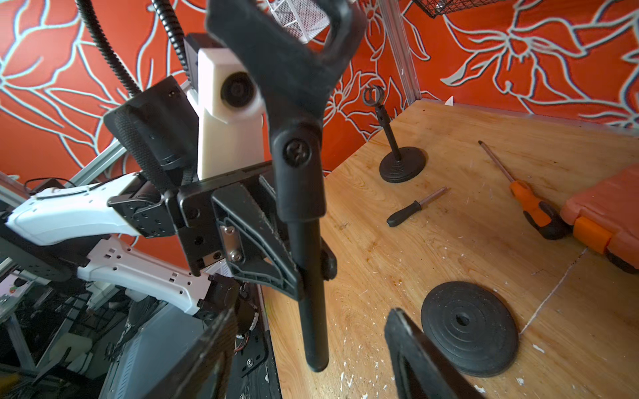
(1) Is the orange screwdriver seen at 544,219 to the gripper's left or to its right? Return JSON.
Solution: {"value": "right"}
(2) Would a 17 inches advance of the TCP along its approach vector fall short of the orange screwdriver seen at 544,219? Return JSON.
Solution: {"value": false}
